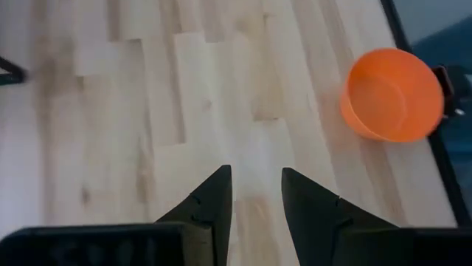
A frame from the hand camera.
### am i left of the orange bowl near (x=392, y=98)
Yes.

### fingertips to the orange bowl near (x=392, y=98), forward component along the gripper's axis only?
0.226 meters more.

